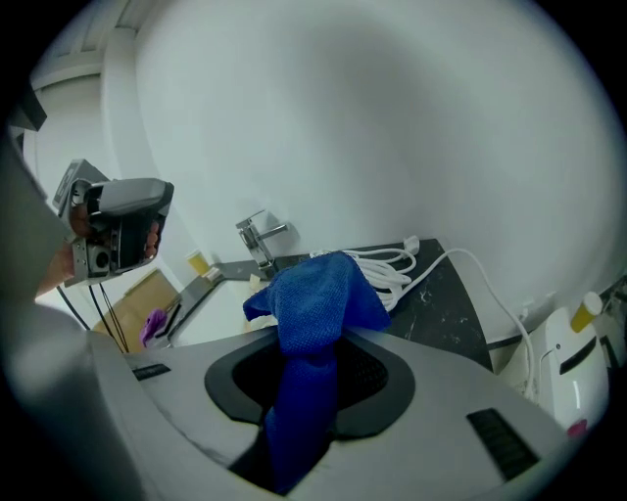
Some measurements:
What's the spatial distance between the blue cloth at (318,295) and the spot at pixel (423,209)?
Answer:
382 millimeters
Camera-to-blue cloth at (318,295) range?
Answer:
90 millimeters
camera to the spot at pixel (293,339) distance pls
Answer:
77 millimeters
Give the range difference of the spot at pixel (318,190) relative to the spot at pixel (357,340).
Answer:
310 millimeters
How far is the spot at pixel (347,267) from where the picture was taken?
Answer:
102 millimeters
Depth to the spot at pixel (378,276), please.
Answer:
261 millimeters
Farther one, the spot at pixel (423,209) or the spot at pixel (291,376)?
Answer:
the spot at pixel (423,209)
